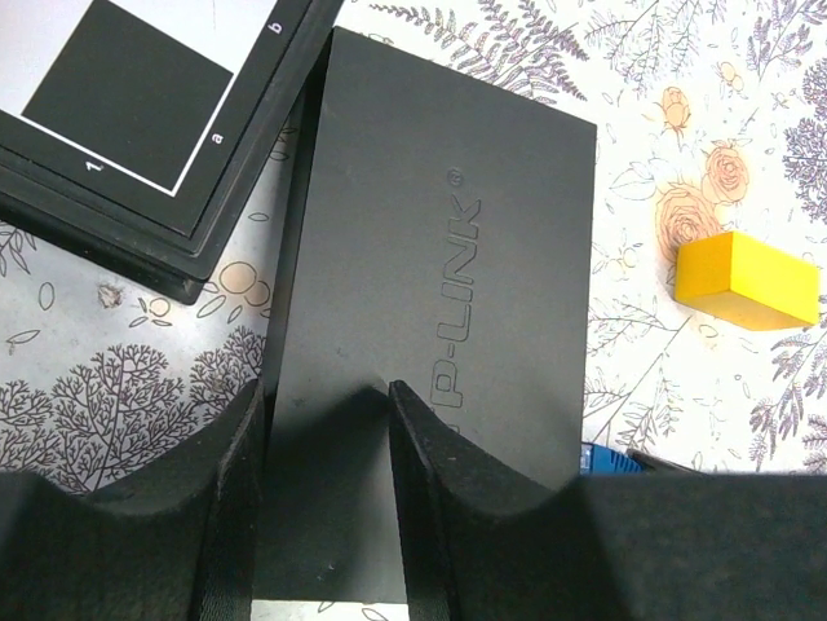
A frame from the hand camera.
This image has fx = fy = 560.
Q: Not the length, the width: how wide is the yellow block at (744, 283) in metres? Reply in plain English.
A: The span of the yellow block at (744, 283) from edge to edge is 0.034 m.
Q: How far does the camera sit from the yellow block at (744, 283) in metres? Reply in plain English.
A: The z-distance from the camera to the yellow block at (744, 283) is 0.209 m.
